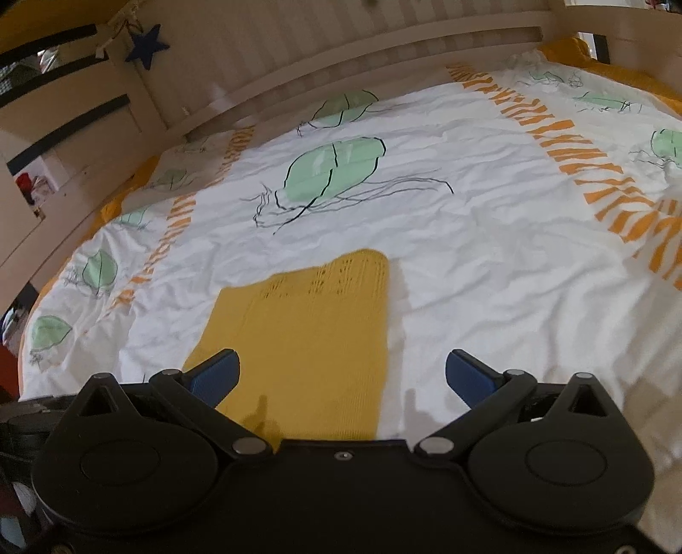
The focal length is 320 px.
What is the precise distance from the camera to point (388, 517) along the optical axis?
40 mm

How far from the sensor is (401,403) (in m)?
0.204

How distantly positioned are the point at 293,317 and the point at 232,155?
3.130ft

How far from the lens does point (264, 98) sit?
3.854ft

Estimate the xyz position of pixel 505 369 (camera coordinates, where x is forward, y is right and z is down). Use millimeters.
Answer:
(194, 111, 62)

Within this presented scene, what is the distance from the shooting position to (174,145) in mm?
1282

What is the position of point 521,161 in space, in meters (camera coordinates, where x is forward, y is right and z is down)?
(0.378, 0.250, -0.167)

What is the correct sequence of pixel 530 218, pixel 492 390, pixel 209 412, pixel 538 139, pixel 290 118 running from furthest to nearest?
1. pixel 290 118
2. pixel 538 139
3. pixel 530 218
4. pixel 492 390
5. pixel 209 412

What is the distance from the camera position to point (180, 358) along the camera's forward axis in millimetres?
346

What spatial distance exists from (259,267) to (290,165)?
323 mm

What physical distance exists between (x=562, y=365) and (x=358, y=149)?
0.538 meters

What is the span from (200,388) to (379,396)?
13.8 cm

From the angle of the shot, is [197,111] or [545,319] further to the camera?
[197,111]

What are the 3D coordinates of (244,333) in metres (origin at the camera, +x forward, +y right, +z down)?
(0.302, -0.099, 0.053)

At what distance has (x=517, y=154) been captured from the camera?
0.396 metres

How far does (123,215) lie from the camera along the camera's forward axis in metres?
0.819

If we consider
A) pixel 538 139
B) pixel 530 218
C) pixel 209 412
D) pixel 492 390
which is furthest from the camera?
pixel 538 139

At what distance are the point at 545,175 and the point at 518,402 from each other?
1.246 feet

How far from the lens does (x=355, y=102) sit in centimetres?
92.2

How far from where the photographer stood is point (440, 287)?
27.7cm

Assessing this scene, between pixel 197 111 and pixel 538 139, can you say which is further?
pixel 197 111

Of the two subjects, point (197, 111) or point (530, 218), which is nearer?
point (530, 218)

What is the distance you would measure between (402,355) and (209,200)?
67.1 centimetres
